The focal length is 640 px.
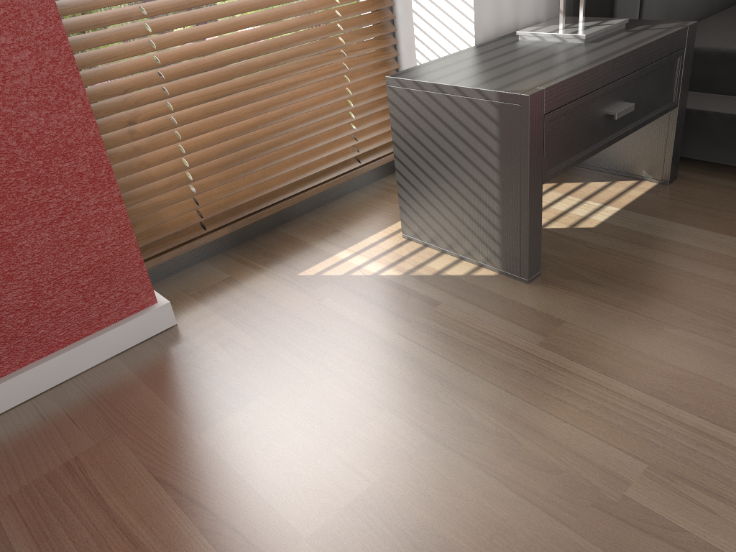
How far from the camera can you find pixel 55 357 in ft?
4.23

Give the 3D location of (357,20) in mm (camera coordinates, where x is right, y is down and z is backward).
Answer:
(-29, -717, -1788)

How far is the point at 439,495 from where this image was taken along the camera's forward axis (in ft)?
3.13

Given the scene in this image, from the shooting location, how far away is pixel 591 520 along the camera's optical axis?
89 cm

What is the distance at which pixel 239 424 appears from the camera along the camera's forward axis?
3.75 ft

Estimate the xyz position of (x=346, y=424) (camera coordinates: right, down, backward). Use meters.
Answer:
(-0.04, 0.26, -1.11)

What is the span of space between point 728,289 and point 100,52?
141cm

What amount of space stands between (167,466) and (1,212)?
553 mm

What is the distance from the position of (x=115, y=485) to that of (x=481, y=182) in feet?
3.06

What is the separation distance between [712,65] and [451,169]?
0.93 metres

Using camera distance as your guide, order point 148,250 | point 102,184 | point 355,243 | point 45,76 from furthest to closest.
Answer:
point 355,243, point 148,250, point 102,184, point 45,76

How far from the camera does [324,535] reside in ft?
3.01

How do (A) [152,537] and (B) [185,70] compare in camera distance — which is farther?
(B) [185,70]

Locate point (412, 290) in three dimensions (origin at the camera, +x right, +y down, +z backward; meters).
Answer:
(0.10, 0.03, -1.46)

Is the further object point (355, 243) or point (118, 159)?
point (355, 243)

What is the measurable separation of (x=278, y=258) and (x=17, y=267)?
0.64m

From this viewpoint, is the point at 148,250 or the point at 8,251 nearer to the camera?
the point at 8,251

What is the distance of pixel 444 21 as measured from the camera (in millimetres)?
1766

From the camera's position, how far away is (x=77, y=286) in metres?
1.30

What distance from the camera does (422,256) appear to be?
159 cm

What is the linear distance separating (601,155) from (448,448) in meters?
1.20

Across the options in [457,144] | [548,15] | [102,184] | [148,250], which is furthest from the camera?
[548,15]

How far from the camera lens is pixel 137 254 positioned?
1.36 meters
